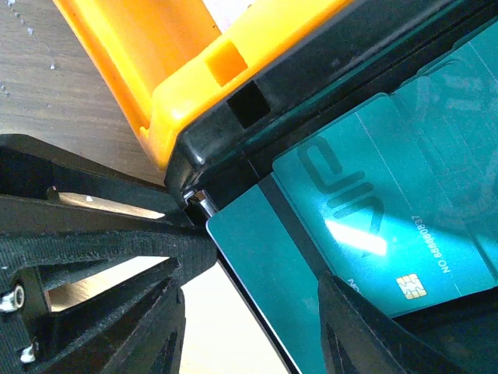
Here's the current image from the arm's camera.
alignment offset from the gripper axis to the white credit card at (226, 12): 10 mm to the left and 82 mm up.
